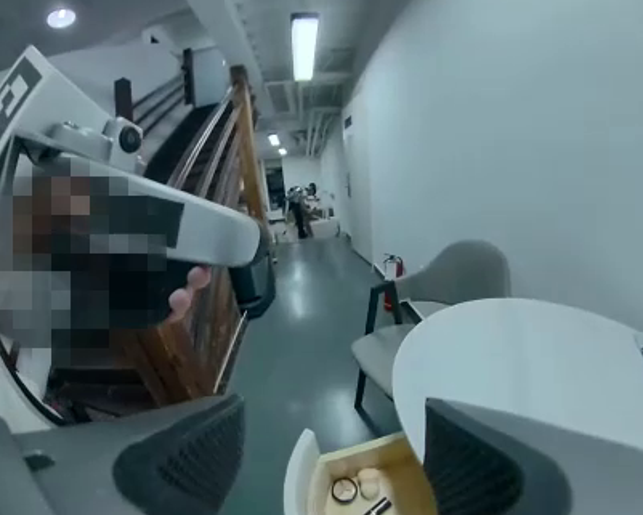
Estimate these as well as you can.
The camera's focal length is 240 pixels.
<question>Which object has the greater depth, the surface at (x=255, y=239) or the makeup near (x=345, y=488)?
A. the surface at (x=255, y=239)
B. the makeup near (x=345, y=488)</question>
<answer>B</answer>
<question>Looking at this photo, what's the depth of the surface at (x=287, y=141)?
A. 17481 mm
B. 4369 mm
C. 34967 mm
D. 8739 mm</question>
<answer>B</answer>
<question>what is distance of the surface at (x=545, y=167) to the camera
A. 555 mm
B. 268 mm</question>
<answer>A</answer>
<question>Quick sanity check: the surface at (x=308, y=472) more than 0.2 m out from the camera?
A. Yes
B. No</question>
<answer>A</answer>
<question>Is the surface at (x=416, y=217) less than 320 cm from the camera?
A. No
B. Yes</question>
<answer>B</answer>
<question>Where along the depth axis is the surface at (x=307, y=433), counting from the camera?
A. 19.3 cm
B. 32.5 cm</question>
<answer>B</answer>
